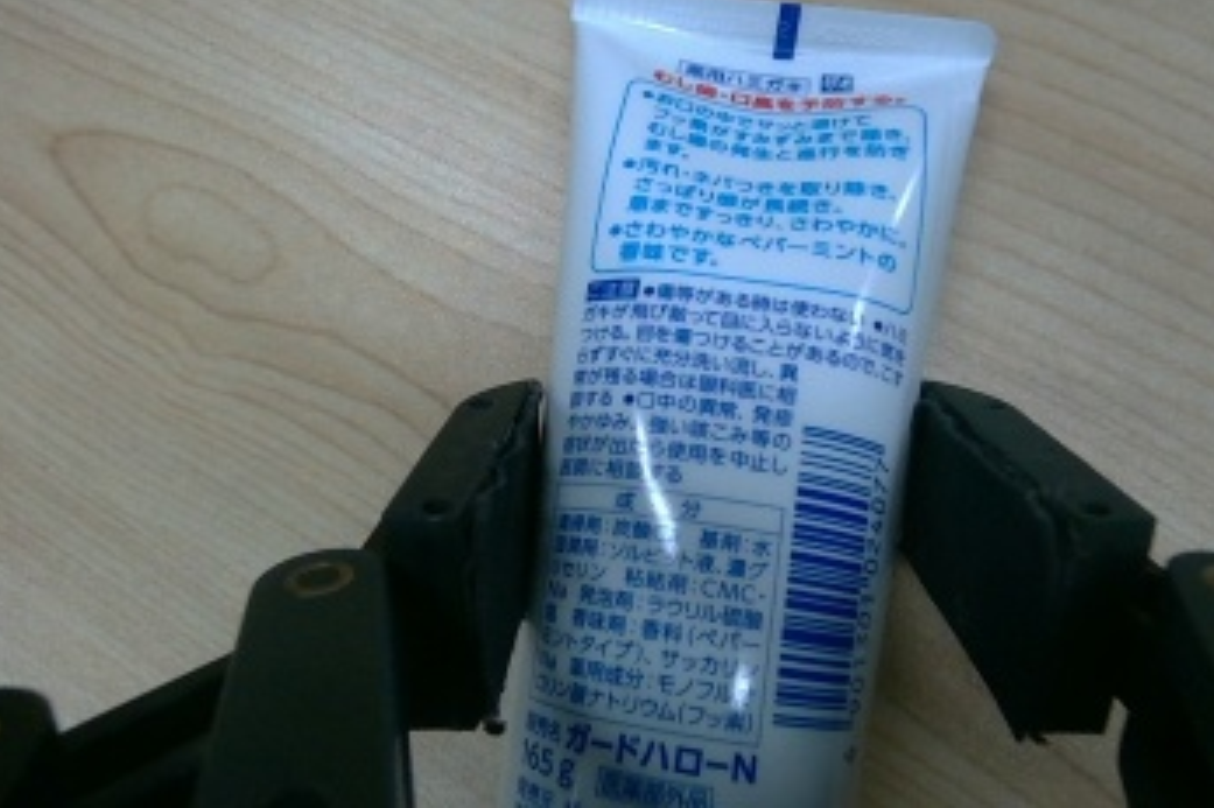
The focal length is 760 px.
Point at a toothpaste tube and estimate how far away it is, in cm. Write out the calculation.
Location: (743, 372)
Endpoints: (547, 392), (909, 428)
Size in the image = sqrt((909 - 547)^2 + (428 - 392)^2) = 364 px
Real size ≈ 4.0 cm
Depth = focal length * real size / size in the image = 760 * 4.0 / 364 = 8.4 cm
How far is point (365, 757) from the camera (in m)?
0.047
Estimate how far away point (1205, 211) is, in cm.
11.2
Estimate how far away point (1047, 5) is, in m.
0.117
